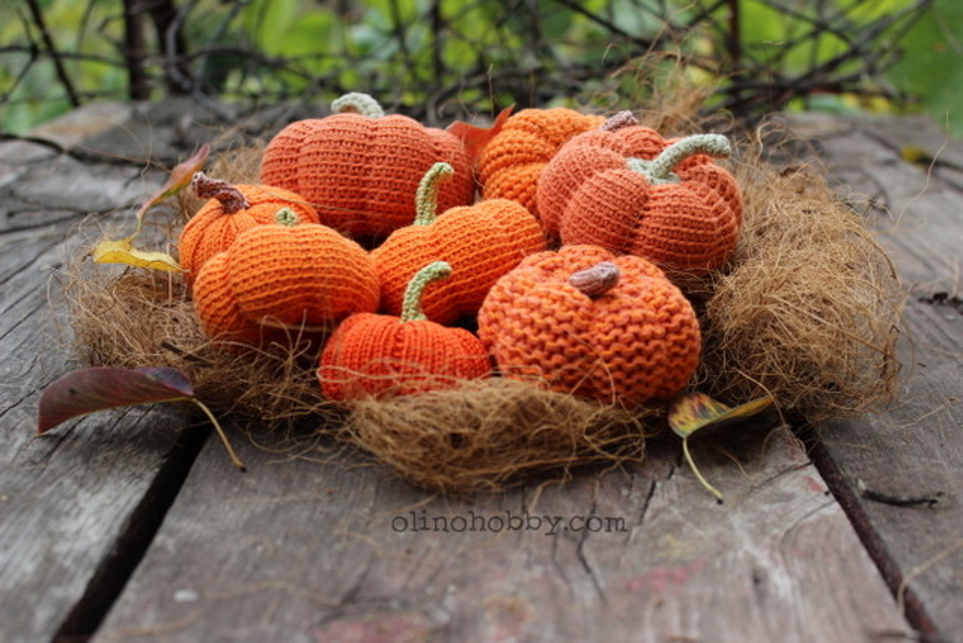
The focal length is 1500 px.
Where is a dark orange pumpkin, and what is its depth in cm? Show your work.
Position in the image: (364, 166)
Edges: (264, 158), (473, 175)
Apparent size = √((473 - 264)² + (175 - 158)²) = 210 px
Physical size ≈ 9.3 cm
Distance from the camera = focal length × physical size / apparent size = 1500 × 9.3 / 210 = 66.4 cm
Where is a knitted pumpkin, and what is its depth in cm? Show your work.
Position in the image: (592, 326)
Edges: (483, 304), (700, 347)
Apparent size = √((700 - 483)² + (347 - 304)²) = 221 px
Physical size ≈ 8.6 cm
Distance from the camera = focal length × physical size / apparent size = 1500 × 8.6 / 221 = 58.4 cm
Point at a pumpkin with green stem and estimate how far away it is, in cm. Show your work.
Position in the image: (399, 350)
Edges: (318, 369), (473, 335)
Apparent size = √((473 - 318)² + (369 - 335)²) = 159 px
Physical size ≈ 6.2 cm
Distance from the camera = focal length × physical size / apparent size = 1500 × 6.2 / 159 = 58.5 cm
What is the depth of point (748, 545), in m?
0.542
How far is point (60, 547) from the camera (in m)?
0.546
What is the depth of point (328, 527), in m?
0.551
